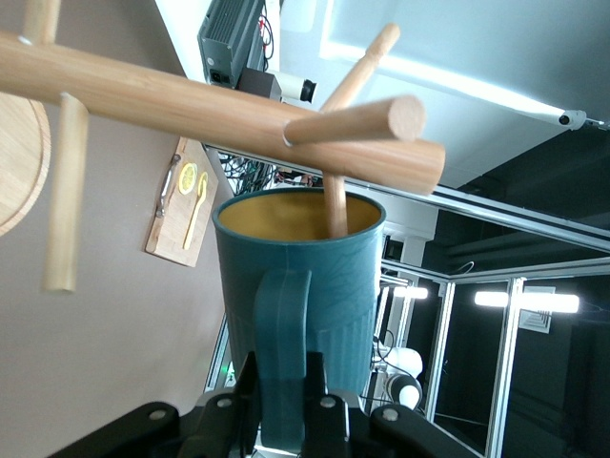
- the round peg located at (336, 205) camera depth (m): 0.17
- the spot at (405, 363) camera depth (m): 1.27
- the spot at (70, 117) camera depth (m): 0.15
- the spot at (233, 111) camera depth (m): 0.15
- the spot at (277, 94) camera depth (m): 0.88
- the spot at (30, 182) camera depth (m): 0.31
